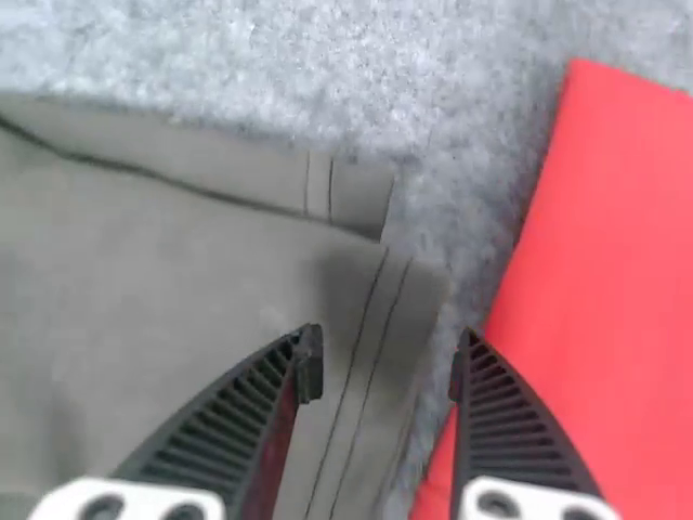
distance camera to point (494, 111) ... 17.1 cm.
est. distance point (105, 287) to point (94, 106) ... 5.9 cm.
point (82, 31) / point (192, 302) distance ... 9.4 cm.
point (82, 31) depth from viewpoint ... 15.8 cm.
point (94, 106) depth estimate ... 15.9 cm.
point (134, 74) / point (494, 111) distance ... 12.1 cm.
